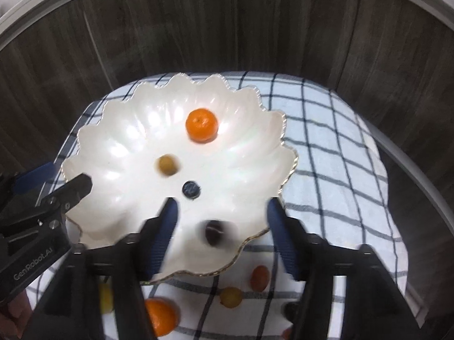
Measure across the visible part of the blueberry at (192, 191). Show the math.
True span ≈ 2.3 cm
Edges: (184, 183), (198, 197)
Span in the image = sqrt((198 - 184)^2 + (197 - 183)^2) = 20 px
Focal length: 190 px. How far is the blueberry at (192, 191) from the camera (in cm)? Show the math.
Distance = focal length * true span / span in the image = 190 * 2.3 / 20 = 21.8 cm
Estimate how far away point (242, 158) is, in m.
0.255
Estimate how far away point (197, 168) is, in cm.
25.5
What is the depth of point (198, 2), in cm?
43.1
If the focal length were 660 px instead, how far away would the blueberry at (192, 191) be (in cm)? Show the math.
Distance = focal length * true span / span in the image = 660 * 2.3 / 20 = 75.9 cm
